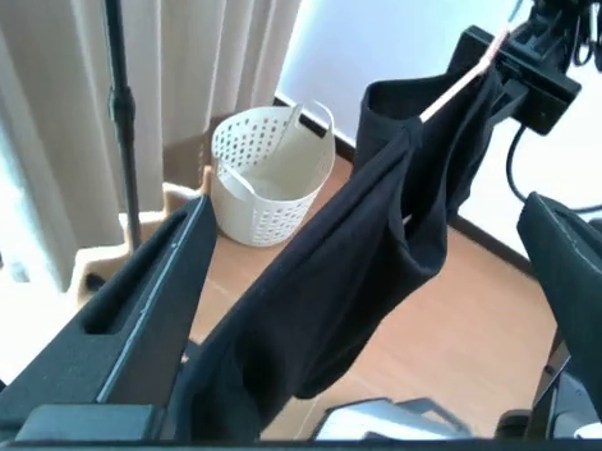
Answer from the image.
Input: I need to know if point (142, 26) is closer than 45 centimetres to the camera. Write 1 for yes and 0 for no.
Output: 0
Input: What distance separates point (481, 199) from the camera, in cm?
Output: 156.5 centimetres
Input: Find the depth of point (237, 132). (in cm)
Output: 136.2 centimetres
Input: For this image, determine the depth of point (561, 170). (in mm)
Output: 1330 millimetres
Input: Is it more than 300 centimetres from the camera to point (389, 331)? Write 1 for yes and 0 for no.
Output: 0
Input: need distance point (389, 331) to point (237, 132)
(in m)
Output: 0.828 metres
